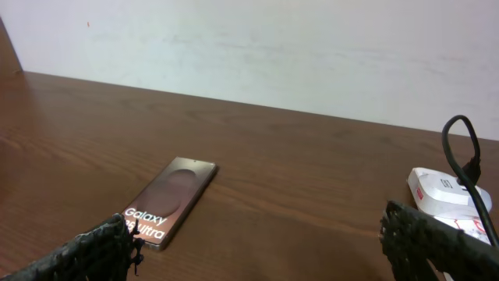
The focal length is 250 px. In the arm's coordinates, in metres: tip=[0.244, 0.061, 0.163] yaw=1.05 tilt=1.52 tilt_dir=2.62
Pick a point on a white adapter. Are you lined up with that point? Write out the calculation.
White adapter: pixel (442, 198)
Where the gripper would land if lowered straight down: below the image
Gap right in the image ≈ 0.227 m
Gap up in the image ≈ 0.157 m
Image right, in the arm's axes = (cos(yaw), sin(yaw)) = (cos(1.05), sin(1.05)) = (0.498, 0.867)
Image up, in the arm's axes = (-sin(yaw), cos(yaw)) = (-0.867, 0.498)
Move = gap right * image right + gap up * image up = 0.227 * (0.498, 0.867) + 0.157 * (-0.867, 0.498) = (-0.023, 0.275) m
Goal = tip + move = (0.244, 0.061) + (-0.023, 0.275) = (0.221, 0.336) m
Distance to move = sqrt((-0.023)^2 + 0.275^2) = 0.276 m
Lined up (within 0.02 m)? 0.276 >= 0.02, so no
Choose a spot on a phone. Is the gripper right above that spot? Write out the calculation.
Phone: pixel (161, 206)
Where the gripper would land if lowered straight down: below the image
Gap right in the image ≈ -0.106 m
Gap up in the image ≈ 0.186 m
Image right, in the arm's axes = (cos(yaw), sin(yaw)) = (cos(1.05), sin(1.05)) = (0.498, 0.867)
Image up, in the arm's axes = (-sin(yaw), cos(yaw)) = (-0.867, 0.498)
Move = gap right * image right + gap up * image up = -0.106 * (0.498, 0.867) + 0.186 * (-0.867, 0.498) = (-0.214, 0.001) m
Goal = tip + move = (0.244, 0.061) + (-0.214, 0.001) = (0.030, 0.062) m
Distance to move = sqrt((-0.214)^2 + 0.001^2) = 0.214 m
Lined up (within 0.02 m)? 0.214 >= 0.02, so no
